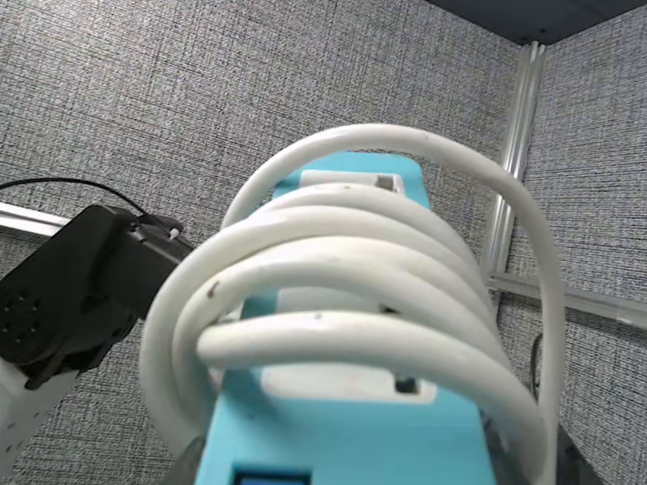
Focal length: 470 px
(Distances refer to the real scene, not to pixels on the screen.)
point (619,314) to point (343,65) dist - 24.1 in
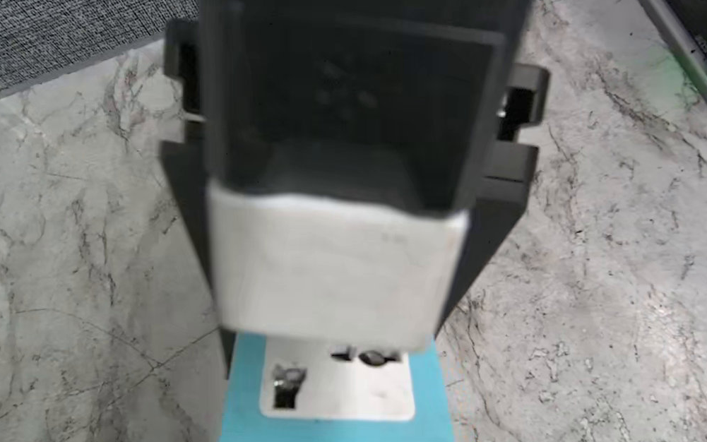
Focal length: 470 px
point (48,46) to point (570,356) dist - 25.4 in
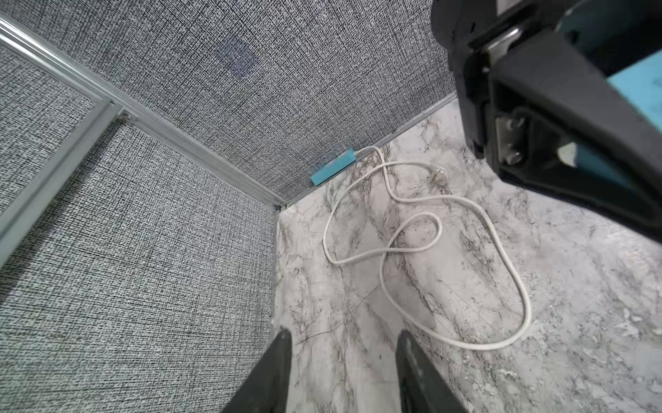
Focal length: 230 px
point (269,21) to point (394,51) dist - 10.8 in
